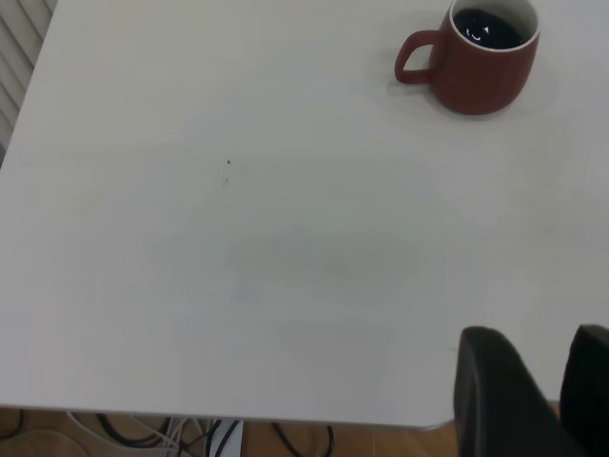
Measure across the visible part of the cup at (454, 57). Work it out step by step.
True span: about 11.9 cm
Edge pixels: (397, 57), (534, 57)
Span in pixels = 534 - 397 = 137 px
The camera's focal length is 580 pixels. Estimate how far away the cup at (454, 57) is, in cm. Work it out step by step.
Distance = focal length * true span / span in pixels = 580 * 11.9 / 137 = 50.4 cm
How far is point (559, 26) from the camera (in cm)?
61.7
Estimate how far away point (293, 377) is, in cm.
46.5
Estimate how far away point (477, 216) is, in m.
0.523
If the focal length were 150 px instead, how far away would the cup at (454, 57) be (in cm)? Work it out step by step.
Distance = focal length * true span / span in pixels = 150 * 11.9 / 137 = 13.0 cm
